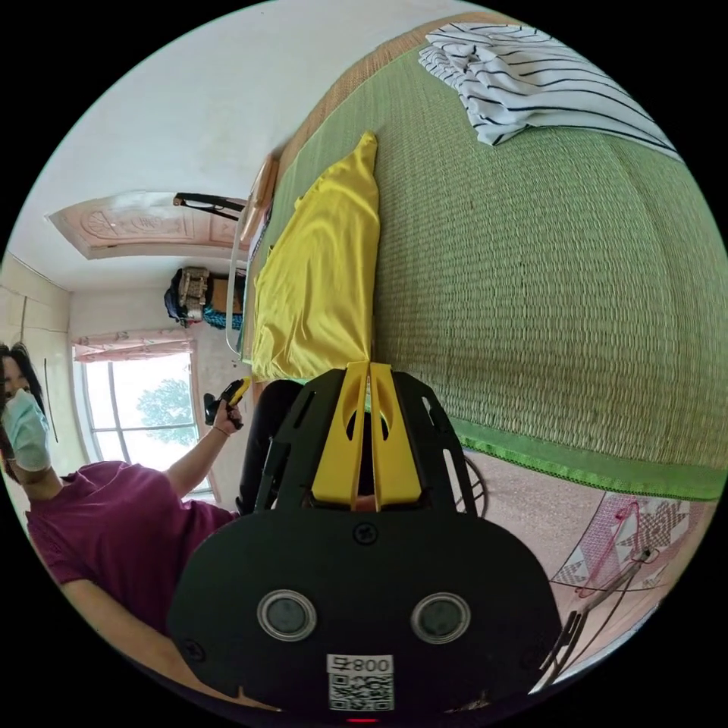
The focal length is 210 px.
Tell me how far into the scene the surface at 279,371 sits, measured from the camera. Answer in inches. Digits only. 17.7
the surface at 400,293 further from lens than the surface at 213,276 No
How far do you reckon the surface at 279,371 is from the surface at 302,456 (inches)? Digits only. 16.5
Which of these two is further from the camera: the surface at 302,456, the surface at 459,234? surface at 459,234
